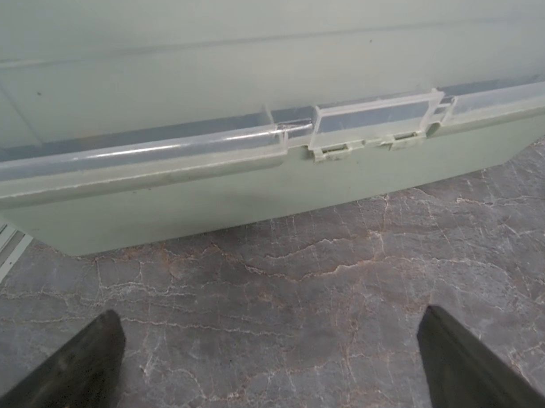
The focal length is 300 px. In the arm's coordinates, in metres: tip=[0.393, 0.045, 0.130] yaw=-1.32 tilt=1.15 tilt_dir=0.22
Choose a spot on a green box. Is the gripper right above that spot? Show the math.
Green box: pixel (255, 197)
Going straight down, the gripper lands at: (257, 373)
Offset right in the picture ≈ -0.006 m
Offset up in the picture ≈ 0.087 m
Picture right, in the arm's axes = (cos(yaw), sin(yaw)) = (cos(-1.32), sin(-1.32)) = (0.248, -0.969)
Picture up, in the arm's axes = (-sin(yaw), cos(yaw)) = (0.969, 0.248)
Move = offset right × picture right + offset up × picture up = -0.006 × (0.248, -0.969) + 0.087 × (0.969, 0.248) = (0.083, 0.027) m
Goal = tip + move = (0.393, 0.045) + (0.083, 0.027) = (0.476, 0.072) m
Distance to move = √(0.083² + 0.027²) = 0.087 m
Lined up (within 0.02 m)? 0.087 ≥ 0.02, so no
